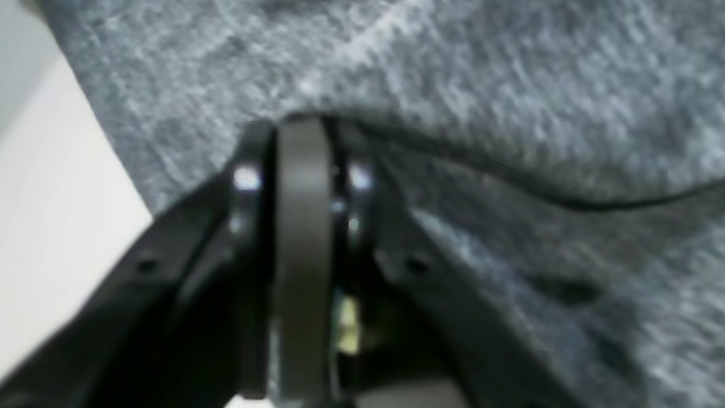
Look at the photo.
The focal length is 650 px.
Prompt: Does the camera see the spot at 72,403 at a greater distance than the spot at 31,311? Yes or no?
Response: No

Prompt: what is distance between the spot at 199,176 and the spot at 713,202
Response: 16.0 cm

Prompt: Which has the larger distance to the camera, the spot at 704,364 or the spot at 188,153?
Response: The spot at 188,153

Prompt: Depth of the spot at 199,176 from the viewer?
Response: 23.1 cm

